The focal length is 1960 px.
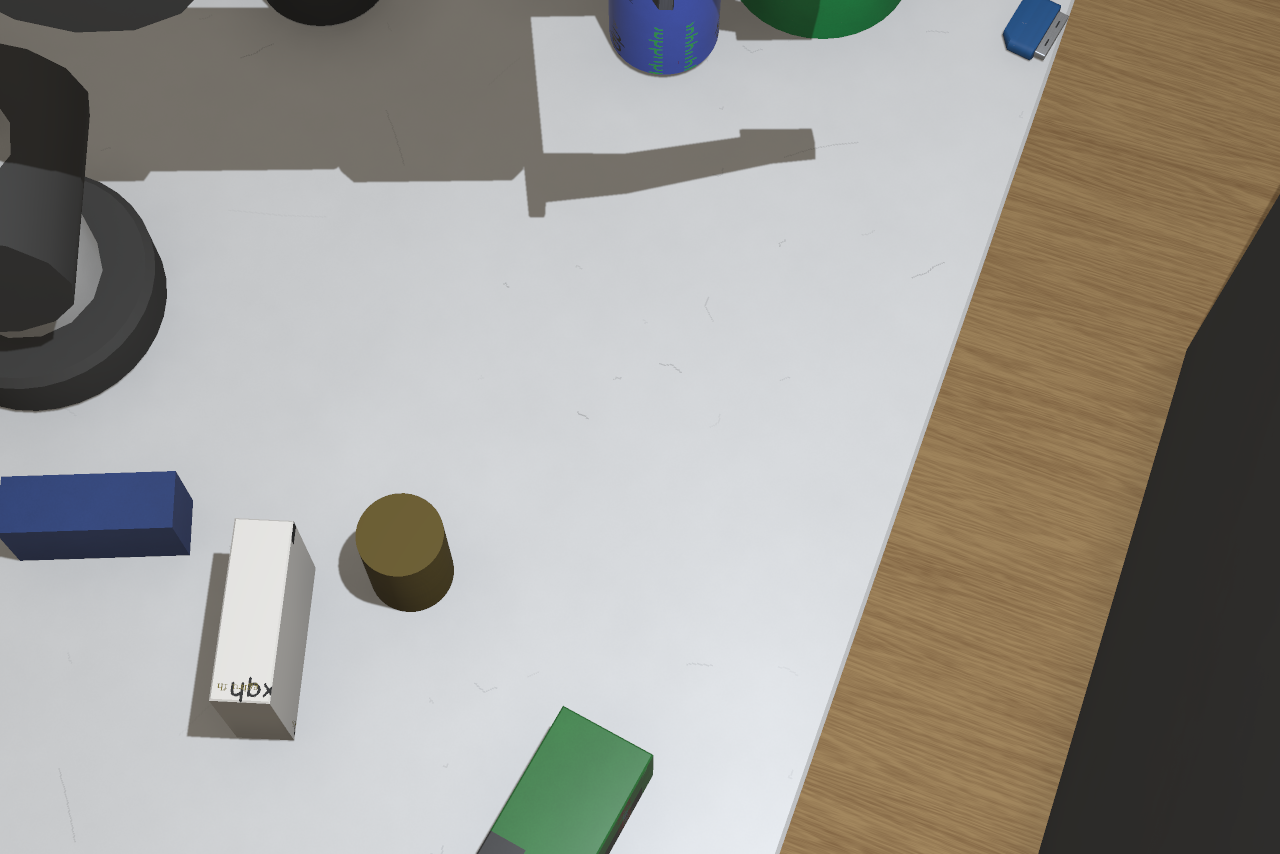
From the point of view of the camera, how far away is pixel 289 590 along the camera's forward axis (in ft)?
2.95

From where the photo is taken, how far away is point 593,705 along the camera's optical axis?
3.066ft

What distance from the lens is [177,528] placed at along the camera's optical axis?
3.079 ft

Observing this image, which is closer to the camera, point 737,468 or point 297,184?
point 737,468

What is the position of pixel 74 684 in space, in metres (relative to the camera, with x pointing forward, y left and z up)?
(0.939, 0.271, -0.123)

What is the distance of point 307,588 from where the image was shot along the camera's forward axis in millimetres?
942

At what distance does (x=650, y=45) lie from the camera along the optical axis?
3.417 feet

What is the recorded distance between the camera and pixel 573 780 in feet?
2.88

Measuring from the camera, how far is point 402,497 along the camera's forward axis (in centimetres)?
91.8

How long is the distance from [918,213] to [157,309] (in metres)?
0.40

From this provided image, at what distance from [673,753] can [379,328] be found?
0.881 feet

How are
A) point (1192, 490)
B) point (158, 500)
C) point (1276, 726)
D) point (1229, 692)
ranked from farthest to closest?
point (1192, 490) > point (1229, 692) > point (158, 500) > point (1276, 726)

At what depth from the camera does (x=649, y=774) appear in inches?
35.64

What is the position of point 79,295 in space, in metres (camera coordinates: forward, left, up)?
(0.967, 0.276, 0.065)

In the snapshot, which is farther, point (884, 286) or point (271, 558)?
point (884, 286)

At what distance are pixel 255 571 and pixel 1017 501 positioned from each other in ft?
2.93

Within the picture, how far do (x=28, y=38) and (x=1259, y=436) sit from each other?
746 millimetres
